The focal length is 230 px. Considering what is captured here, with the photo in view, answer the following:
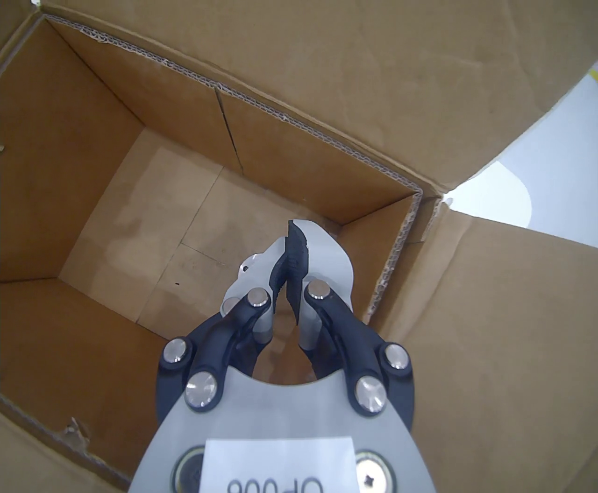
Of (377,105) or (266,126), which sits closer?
(377,105)

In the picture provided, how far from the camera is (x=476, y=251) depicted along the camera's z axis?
0.384ft

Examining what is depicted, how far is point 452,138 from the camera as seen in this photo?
0.359 feet

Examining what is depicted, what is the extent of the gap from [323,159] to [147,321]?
27.1cm

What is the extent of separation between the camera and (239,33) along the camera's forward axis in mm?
110

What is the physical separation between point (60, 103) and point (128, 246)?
0.158m

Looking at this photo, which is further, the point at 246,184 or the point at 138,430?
the point at 246,184

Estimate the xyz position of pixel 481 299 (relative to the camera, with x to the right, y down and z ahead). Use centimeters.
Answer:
(9.7, 3.1, 10.9)

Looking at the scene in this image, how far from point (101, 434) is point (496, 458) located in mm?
218

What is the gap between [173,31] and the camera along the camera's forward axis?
11.9cm

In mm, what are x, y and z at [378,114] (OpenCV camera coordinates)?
(45, -66, 116)

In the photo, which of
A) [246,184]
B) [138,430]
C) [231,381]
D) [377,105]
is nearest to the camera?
[231,381]

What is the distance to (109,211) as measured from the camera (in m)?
0.269

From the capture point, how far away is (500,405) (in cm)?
9.0

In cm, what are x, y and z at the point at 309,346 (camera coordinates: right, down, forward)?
(0.6, 4.4, 9.0)

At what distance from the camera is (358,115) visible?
0.120 meters

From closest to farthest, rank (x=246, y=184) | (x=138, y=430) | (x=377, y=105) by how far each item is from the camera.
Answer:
1. (x=377, y=105)
2. (x=138, y=430)
3. (x=246, y=184)

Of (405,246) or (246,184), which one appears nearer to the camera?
(405,246)

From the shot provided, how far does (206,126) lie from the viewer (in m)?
0.197

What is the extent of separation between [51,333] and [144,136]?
23.8cm

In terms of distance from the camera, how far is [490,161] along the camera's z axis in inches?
4.29

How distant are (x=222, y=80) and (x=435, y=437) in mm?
224

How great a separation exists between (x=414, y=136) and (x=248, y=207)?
0.208 metres
